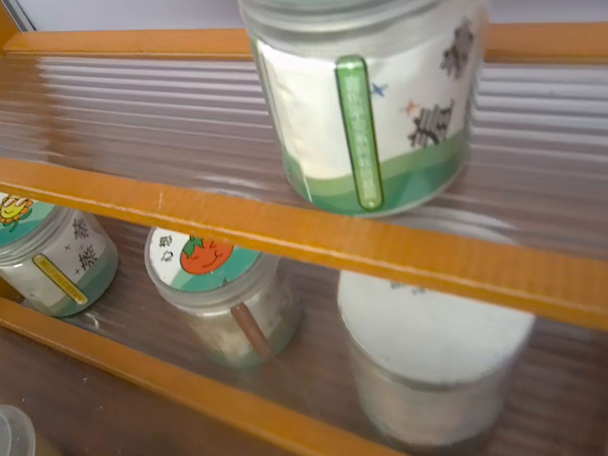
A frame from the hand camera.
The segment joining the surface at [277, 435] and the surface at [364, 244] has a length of 15.8cm.
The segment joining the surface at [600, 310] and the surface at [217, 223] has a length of 13.7cm.
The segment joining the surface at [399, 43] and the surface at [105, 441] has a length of 31.3cm.
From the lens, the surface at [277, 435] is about 28.2cm away.
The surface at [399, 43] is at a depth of 14.4cm.
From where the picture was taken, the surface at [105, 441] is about 31.6cm away.
